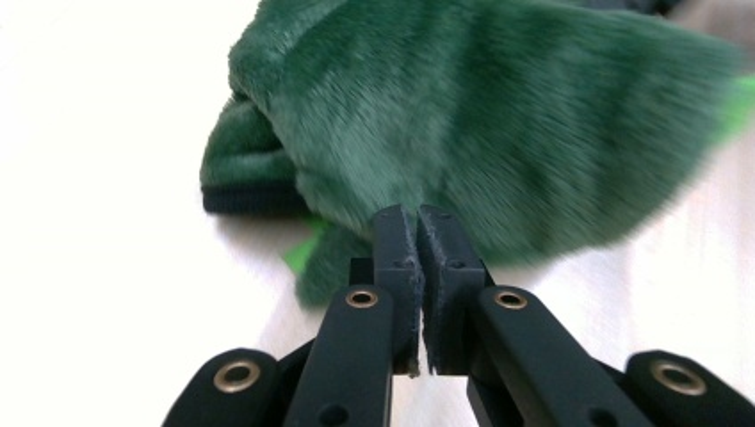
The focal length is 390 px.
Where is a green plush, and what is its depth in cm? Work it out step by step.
Pixel: (517, 112)
Edges: (207, 152), (706, 152)
Apparent size = 706 - 207 = 499 px
Physical size: about 14.3 cm
Depth = focal length * physical size / apparent size = 390 * 14.3 / 499 = 11.2 cm
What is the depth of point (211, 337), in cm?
12.8
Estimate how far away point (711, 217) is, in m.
0.167
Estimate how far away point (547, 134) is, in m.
0.108
